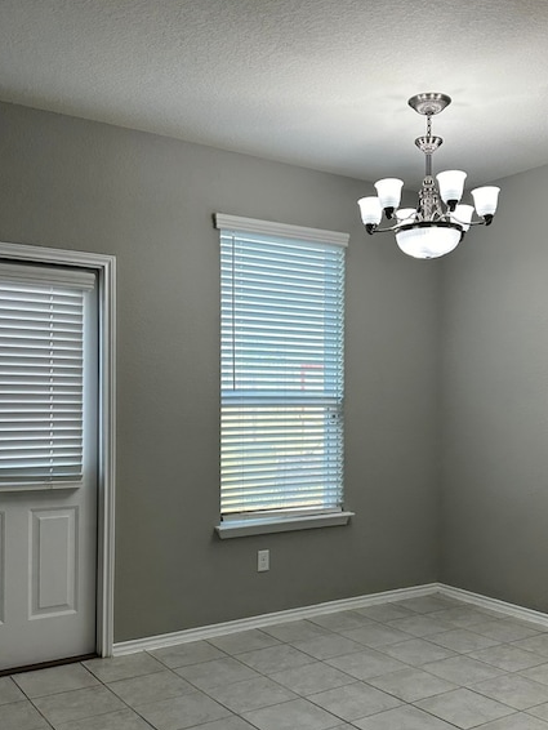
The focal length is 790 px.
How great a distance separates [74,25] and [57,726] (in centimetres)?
272

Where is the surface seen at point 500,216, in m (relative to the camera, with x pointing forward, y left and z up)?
(4.94, -1.42, 0.93)

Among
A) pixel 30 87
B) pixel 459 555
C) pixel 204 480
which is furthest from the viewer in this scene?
pixel 459 555

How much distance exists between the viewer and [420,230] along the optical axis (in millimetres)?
3459

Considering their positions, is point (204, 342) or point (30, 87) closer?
point (30, 87)

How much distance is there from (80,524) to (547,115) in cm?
308

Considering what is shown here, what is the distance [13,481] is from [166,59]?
6.72 ft

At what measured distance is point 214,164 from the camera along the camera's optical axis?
4.48 metres

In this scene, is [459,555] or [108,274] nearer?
[108,274]

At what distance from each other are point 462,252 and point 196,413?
213 centimetres

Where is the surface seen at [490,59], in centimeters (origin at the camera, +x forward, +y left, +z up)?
(325, -88, 124)

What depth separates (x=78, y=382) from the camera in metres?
4.07

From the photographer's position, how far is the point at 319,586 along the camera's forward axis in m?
4.76

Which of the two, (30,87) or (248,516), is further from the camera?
(248,516)

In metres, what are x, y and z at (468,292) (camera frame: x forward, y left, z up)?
(5.16, -1.28, 0.48)

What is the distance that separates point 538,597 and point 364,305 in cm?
208

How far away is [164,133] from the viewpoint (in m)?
4.28

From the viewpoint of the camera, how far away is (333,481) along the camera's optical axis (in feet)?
16.0

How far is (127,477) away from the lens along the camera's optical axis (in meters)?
4.14

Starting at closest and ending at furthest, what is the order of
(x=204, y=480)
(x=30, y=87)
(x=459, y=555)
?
1. (x=30, y=87)
2. (x=204, y=480)
3. (x=459, y=555)

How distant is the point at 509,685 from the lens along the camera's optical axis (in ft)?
11.6

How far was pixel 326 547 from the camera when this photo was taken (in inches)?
189

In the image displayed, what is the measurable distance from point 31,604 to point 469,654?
7.31 ft
